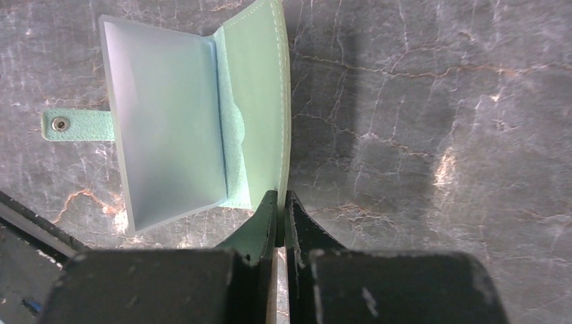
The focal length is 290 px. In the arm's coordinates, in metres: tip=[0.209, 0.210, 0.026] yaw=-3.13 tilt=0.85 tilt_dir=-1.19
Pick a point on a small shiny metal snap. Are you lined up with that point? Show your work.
Small shiny metal snap: pixel (62, 124)
Going straight down, the gripper lands at: (295, 189)
Error right in the picture ≈ -0.107 m
Error up in the picture ≈ 0.038 m
Picture right, in the arm's axes = (cos(yaw), sin(yaw)) = (cos(-3.13), sin(-3.13)) = (-1.000, -0.012)
Picture up, in the arm's axes = (-sin(yaw), cos(yaw)) = (0.012, -1.000)
Move = error right * picture right + error up * picture up = -0.107 * (-1.000, -0.012) + 0.038 * (0.012, -1.000) = (0.107, -0.037) m
Target = tip + move = (0.209, 0.210) + (0.107, -0.037) = (0.316, 0.173) m
Distance to move = sqrt(0.107^2 + (-0.037)^2) = 0.113 m
Lined up (within 0.02 m)? 0.113 >= 0.02, so no
